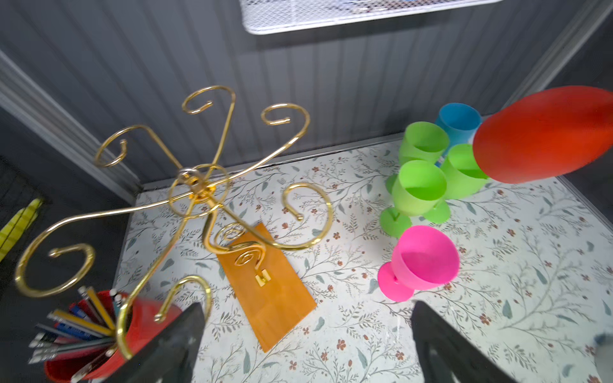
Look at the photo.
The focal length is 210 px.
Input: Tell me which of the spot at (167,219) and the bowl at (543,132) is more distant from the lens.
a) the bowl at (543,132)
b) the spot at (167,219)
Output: b)
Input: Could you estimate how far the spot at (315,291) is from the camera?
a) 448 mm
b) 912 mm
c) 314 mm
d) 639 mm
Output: a)
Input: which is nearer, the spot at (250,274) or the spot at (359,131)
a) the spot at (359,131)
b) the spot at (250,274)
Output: b)
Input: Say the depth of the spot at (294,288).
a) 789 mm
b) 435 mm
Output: b)
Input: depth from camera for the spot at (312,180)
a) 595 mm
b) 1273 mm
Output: a)
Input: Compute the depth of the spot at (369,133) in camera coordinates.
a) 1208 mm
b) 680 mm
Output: b)
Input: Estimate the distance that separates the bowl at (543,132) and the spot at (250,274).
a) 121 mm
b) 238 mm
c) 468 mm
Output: c)
